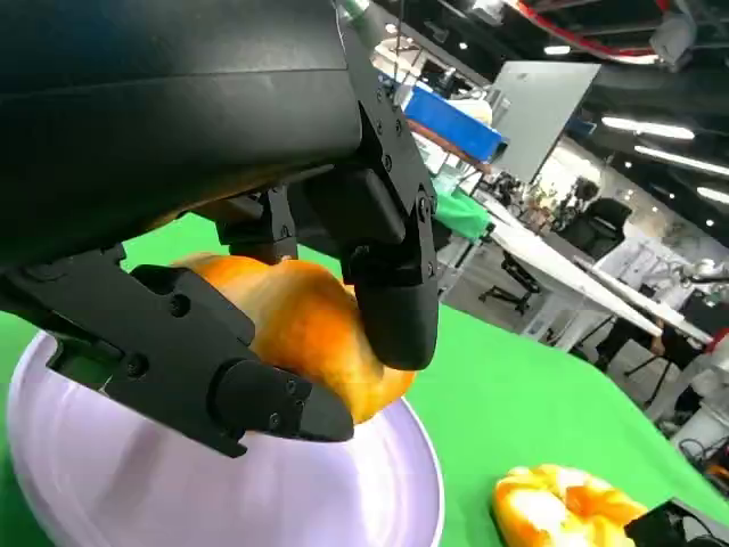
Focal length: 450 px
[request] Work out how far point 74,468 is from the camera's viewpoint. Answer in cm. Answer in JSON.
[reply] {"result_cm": 15.8}
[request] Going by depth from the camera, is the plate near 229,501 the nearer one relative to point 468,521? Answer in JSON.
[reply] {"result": true}
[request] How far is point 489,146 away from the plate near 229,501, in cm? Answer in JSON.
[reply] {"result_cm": 99.1}
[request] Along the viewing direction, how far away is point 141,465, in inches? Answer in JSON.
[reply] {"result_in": 6.9}
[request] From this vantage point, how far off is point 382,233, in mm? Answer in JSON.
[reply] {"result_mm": 122}
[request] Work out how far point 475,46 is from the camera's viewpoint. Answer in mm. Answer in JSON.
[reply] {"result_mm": 5986}
